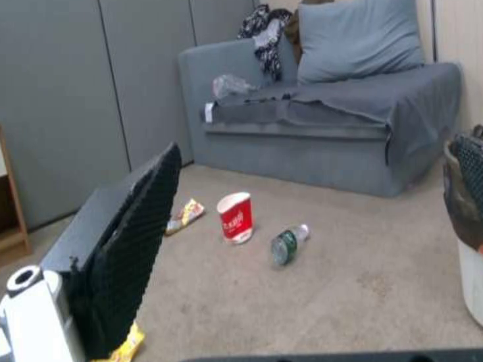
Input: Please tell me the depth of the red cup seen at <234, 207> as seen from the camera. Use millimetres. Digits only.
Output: 1009
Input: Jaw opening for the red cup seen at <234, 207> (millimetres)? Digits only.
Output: 100
